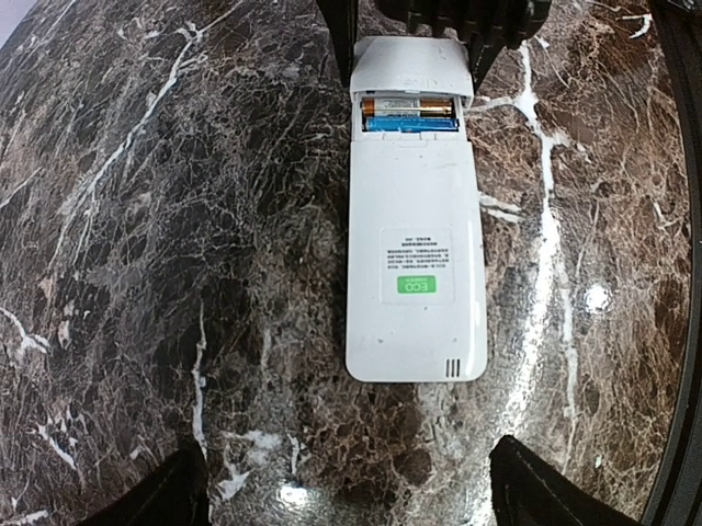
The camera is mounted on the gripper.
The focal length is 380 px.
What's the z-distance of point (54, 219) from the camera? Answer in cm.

Roughly 19.7 cm from the viewpoint.

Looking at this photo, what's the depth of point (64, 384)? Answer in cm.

About 16.9 cm.

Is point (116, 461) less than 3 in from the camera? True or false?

False.

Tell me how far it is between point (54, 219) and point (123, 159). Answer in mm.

Around 65 mm.

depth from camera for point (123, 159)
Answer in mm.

Depth: 198 mm.

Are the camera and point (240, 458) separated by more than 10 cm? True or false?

True.

